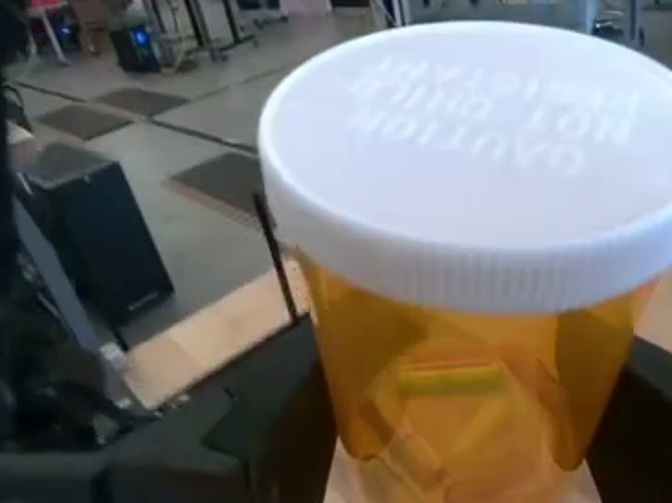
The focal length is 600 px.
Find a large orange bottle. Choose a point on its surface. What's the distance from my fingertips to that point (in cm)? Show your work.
Where the fingertips would meet: at (452, 345), depth ≈ 10.9 cm
Large orange bottle: at (489, 312), depth ≈ 6.1 cm
Ahead = object depth - fingertip depth = 6.1 - 10.9 = -4.8 cm
Right of the fingertips ≈ -0.1 cm
Down from the fingertips ≈ -1.1 cm
Straight-line distance = √(ahead² + right² + down²) = √((-4.8)² + (-0.1)² + (-1.1)²) = 4.9 cm
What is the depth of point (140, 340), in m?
1.913
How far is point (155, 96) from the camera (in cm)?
448.4
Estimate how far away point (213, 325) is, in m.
0.575
